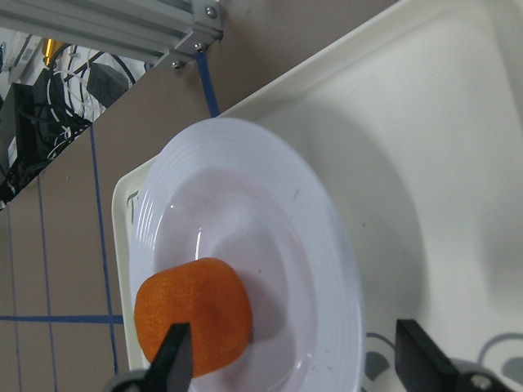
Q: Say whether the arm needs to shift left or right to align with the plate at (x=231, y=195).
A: The plate at (x=231, y=195)? left.
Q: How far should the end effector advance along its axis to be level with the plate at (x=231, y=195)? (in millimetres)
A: 112 mm forward.
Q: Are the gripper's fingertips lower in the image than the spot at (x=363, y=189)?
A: Yes.
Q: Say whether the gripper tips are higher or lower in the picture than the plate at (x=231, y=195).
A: The gripper tips are lower in the picture.
